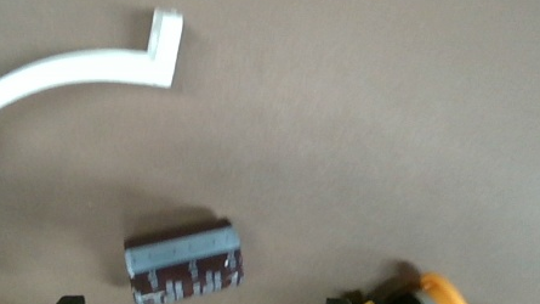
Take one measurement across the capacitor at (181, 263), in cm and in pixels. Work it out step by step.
Physical span: about 4.5 cm
Edge pixels: (129, 275), (240, 251)
Apparent span = sqrt((240 - 129)^2 + (275 - 251)^2) = 114 px
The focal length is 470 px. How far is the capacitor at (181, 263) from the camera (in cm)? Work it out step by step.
Depth = focal length * physical span / apparent span = 470 * 4.5 / 114 = 18.6 cm
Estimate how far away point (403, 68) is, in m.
0.221
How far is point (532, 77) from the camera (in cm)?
23.9
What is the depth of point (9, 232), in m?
0.188
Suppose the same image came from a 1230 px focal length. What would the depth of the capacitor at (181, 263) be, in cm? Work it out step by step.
Depth = focal length * physical span / apparent span = 1230 * 4.5 / 114 = 48.6 cm
